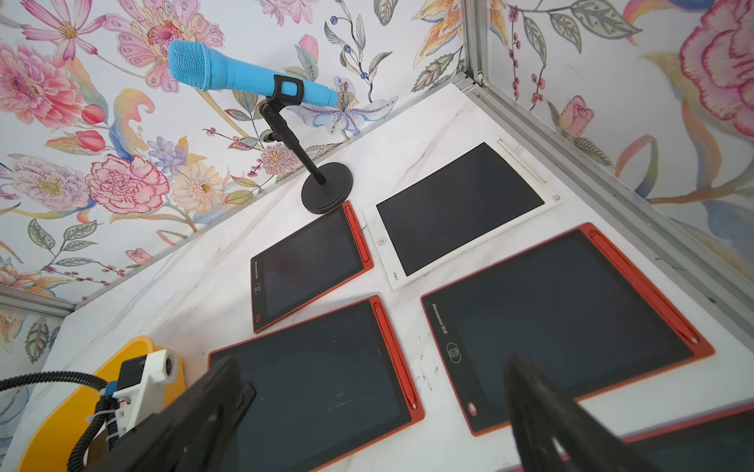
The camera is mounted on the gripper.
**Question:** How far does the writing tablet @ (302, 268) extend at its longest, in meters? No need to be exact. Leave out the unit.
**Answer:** 0.22

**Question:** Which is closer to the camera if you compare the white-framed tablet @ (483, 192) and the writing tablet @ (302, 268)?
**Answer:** white-framed tablet

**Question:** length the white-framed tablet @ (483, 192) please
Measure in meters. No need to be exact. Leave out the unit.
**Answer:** 0.25

